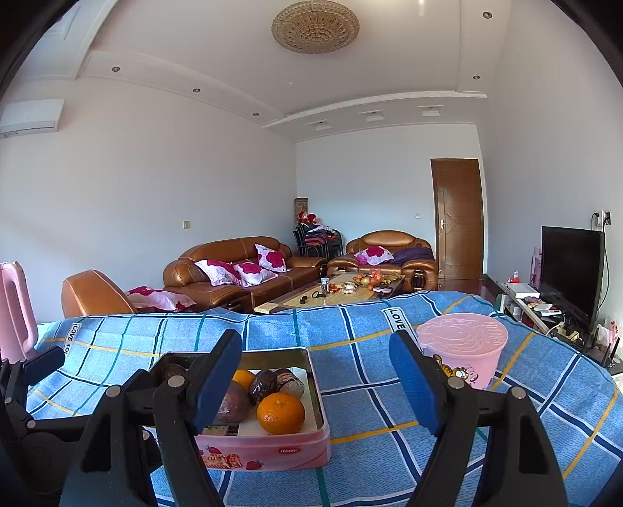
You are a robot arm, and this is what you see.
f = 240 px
<question>Report the point-to-point distance between the spot at column 334, row 178 and the spot at column 514, row 298. In centimeters, please. A rough figure will do. Answer in JSON.</question>
<answer>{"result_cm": 373}</answer>
<question>Depth of the spot at column 442, row 273 from the viewer? In centimeters, please. A rough figure will do. Answer in JSON.</question>
<answer>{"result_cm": 377}</answer>
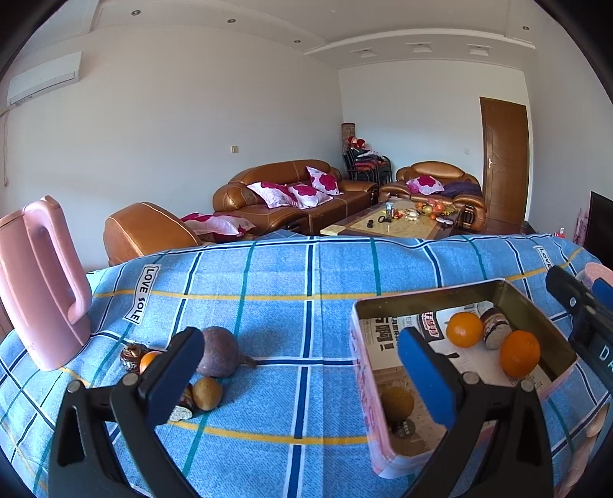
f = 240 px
<question>Report the point-to-point distance between the spot at column 169, row 94 and the spot at column 325, row 222. In centimeters, please. A rough figure will do. Answer in JSON.</question>
<answer>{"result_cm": 212}</answer>
<question>Depth of the spot at column 277, row 354 from the viewer? In centimeters, please. A rough figure will do. Answer in JSON.</question>
<answer>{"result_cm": 21}</answer>
